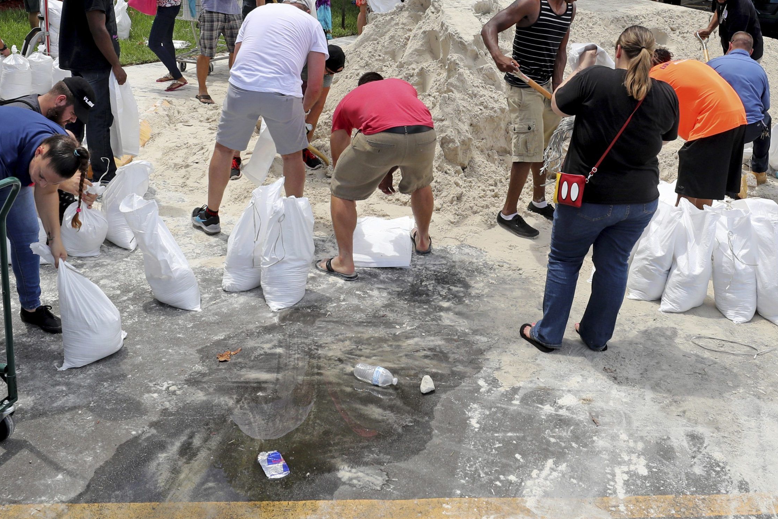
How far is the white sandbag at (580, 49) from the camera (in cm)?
616.4
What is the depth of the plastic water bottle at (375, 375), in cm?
399.8
